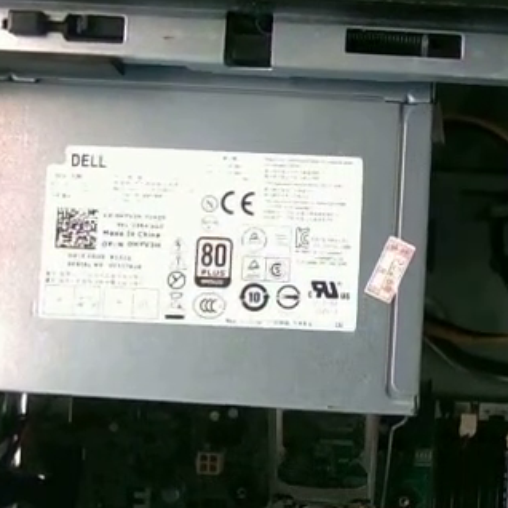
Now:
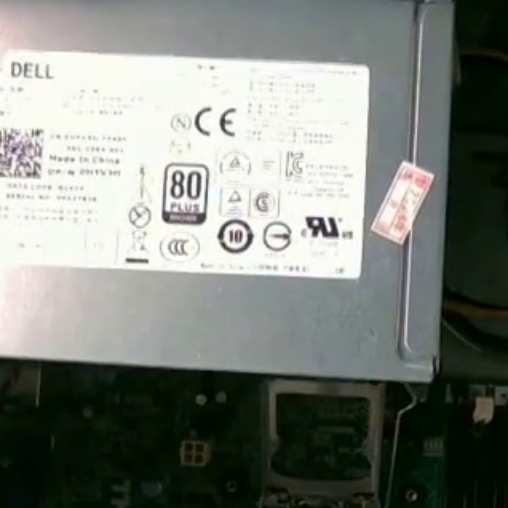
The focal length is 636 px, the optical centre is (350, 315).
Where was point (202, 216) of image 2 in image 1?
[227, 280]
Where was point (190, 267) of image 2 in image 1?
[218, 322]
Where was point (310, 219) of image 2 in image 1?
[315, 283]
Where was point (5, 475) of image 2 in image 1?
[48, 486]
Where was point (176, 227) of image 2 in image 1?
[206, 289]
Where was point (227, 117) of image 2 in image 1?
[247, 199]
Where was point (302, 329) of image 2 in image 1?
[309, 373]
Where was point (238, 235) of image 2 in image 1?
[257, 296]
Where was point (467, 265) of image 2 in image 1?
[454, 293]
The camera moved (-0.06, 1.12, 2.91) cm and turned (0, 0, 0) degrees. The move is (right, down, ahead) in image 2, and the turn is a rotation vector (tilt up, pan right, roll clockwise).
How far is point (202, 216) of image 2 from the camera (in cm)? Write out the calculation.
In image 1: (227, 280)
Lens distortion: small
Without the rotation = (227, 280) rotated by (0, 0, 0) degrees = (227, 280)
Shift in y = 280 − 216 = 64 px
Pixels from centre = 280 − 315 = -35 px
Depth = (focal length × move down − pixels from centre × move ahead) / shift = (636 × 1.12 − (-35) × 2.91) / 64 = (712.32 − (-101.85)) / 64 = 814.17 / 64 = 12.7 cm
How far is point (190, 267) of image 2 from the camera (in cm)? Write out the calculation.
In image 1: (218, 322)
Lens distortion: small
Without the rotation = (218, 322) rotated by (0, 0, 0) degrees = (218, 322)
Shift in y = 322 − 267 = 55 px
Pixels from centre = 322 − 315 = 7 px
Depth = (focal length × move down − pixels from centre × move ahead) / shift = (636 × 1.12 − 7 × 2.91) / 55 = (712.32 − 20.37) / 55 = 691.95 / 55 = 12.6 cm
